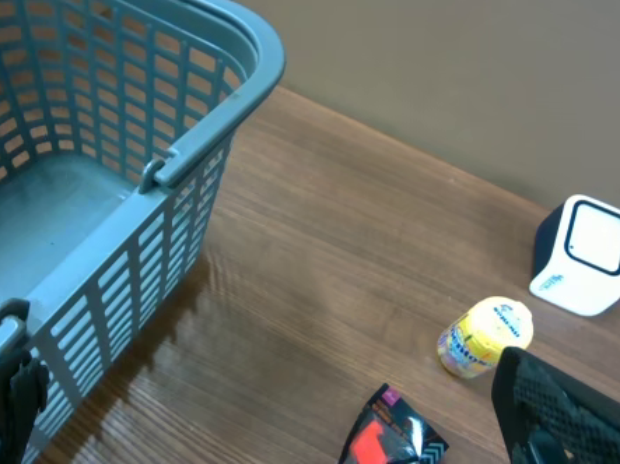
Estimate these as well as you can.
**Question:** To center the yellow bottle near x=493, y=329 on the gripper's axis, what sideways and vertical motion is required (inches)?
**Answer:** It's 8.5 in right and 8.5 in down.

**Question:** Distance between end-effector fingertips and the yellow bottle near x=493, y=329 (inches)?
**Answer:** Distance is 16.0 in.

